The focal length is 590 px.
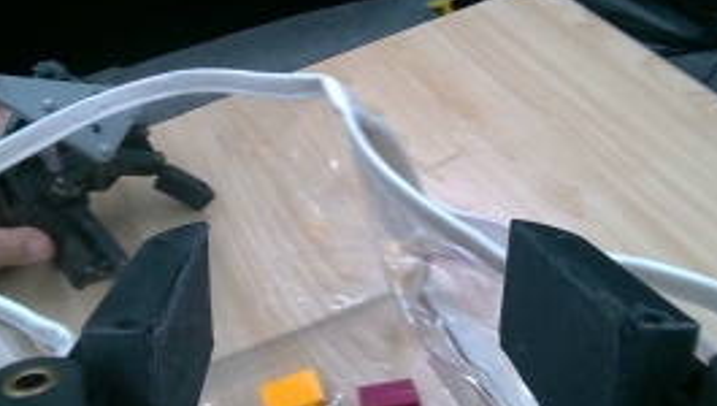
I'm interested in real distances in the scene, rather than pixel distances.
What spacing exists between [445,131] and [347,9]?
1.188m

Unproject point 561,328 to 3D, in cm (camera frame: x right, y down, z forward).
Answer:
(2.9, 1.8, 8.7)

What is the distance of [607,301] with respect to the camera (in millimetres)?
78

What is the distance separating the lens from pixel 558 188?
442mm

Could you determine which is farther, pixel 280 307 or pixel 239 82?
pixel 280 307

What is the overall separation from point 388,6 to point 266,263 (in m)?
1.315

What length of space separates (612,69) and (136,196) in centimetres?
41.2

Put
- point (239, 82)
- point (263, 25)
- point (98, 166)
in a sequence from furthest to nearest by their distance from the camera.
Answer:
point (263, 25), point (98, 166), point (239, 82)

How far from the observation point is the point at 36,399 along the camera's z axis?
0.058 metres

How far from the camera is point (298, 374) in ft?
1.024

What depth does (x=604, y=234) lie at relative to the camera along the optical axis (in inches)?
16.36

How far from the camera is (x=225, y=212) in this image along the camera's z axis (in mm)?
426

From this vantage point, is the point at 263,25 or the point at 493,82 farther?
the point at 263,25

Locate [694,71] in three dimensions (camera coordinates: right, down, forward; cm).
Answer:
(83.0, -32.5, 154.4)

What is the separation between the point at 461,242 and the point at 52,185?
0.257 m

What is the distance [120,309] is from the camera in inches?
2.79

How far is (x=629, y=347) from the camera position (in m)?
0.073

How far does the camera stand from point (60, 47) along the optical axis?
1272 mm

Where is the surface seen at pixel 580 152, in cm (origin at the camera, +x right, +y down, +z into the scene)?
(16.7, -3.8, 46.4)

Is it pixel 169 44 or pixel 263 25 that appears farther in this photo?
pixel 263 25

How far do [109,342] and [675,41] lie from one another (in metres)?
1.785

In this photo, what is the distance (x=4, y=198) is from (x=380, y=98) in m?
0.300

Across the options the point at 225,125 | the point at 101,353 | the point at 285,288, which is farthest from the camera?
the point at 225,125
